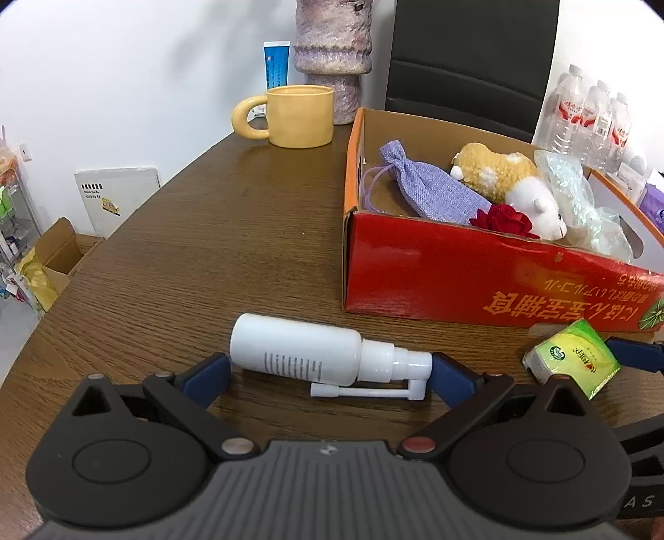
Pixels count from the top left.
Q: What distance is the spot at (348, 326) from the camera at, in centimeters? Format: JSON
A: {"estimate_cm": 18.3}
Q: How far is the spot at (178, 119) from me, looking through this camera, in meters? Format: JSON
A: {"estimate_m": 0.619}
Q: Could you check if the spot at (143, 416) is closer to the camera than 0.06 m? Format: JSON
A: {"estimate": false}
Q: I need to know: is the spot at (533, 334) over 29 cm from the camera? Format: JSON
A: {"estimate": false}
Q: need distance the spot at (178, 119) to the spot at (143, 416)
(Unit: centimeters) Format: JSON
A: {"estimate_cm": 75.3}
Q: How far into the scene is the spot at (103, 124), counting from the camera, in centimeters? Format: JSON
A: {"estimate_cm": 63.9}
